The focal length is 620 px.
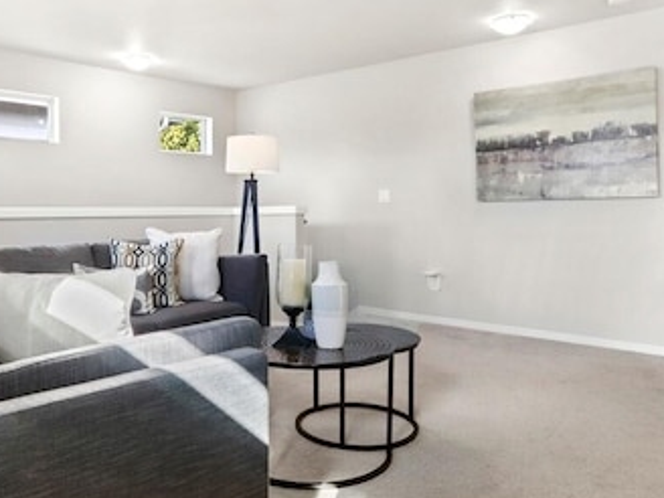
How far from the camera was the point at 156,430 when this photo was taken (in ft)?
4.14

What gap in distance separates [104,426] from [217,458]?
12.5 inches

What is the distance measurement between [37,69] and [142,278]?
2.70m

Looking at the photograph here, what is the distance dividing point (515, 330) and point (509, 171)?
4.10ft

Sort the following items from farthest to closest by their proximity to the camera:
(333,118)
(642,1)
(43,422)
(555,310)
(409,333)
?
(333,118) → (555,310) → (642,1) → (409,333) → (43,422)

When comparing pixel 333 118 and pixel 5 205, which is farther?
pixel 333 118

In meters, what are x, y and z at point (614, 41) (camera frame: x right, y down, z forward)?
(1.96, -1.46, 4.49)

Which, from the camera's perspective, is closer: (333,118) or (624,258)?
(624,258)

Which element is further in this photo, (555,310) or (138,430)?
(555,310)

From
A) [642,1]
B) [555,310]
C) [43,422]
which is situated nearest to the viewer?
[43,422]

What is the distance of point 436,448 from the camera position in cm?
271

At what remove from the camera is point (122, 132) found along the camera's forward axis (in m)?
5.64

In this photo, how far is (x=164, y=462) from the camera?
1277mm

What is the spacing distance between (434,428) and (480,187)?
8.71 ft

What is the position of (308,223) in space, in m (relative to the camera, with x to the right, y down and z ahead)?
(-0.25, -0.26, 6.20)

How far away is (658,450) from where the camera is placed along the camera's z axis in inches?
110

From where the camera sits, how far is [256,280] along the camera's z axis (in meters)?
4.00

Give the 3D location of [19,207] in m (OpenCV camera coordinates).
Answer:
(-2.58, -0.34, 4.83)

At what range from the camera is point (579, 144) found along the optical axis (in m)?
4.64

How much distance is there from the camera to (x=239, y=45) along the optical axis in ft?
16.1

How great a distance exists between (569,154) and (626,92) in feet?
1.81

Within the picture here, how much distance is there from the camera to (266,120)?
652 cm

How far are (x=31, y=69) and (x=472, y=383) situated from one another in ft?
13.8
